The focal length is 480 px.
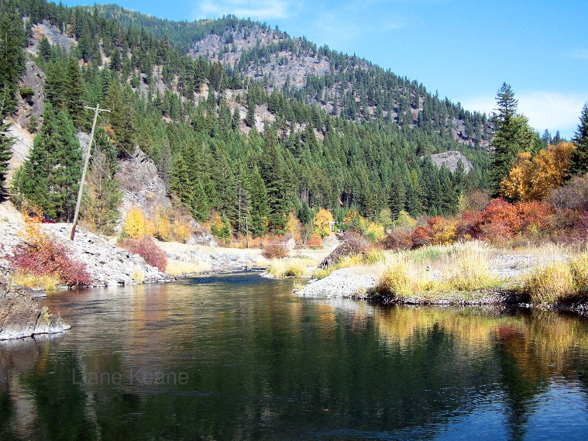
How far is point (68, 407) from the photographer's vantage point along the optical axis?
832cm

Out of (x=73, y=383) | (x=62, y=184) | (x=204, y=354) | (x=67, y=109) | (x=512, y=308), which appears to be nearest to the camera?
(x=73, y=383)

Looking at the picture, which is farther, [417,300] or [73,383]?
[417,300]

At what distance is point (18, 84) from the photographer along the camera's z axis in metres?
72.0

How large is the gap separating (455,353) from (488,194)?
73253 mm

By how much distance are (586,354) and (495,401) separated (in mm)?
4270

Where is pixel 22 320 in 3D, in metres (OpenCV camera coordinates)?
(-7.93, 2.92, 14.24)

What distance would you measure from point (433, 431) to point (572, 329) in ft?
30.0

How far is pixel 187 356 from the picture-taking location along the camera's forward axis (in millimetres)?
11826

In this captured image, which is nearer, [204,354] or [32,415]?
[32,415]

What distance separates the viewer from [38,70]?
260 feet

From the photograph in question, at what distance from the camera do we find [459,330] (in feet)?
47.7

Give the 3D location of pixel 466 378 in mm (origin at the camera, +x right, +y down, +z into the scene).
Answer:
(3460, 3166, 9633)

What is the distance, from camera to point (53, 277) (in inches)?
1154

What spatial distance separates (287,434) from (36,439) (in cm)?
358

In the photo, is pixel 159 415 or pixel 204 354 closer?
pixel 159 415

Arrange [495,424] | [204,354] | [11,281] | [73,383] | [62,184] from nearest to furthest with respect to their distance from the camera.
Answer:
[495,424] → [73,383] → [204,354] → [11,281] → [62,184]

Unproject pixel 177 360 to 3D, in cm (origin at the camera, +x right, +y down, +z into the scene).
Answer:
(-275, 329, 1139)

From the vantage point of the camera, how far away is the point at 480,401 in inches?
329

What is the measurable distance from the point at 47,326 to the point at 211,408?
9029 millimetres

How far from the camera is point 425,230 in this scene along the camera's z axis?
1860 inches

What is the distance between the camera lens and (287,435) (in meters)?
6.97

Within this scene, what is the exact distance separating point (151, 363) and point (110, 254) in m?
28.0
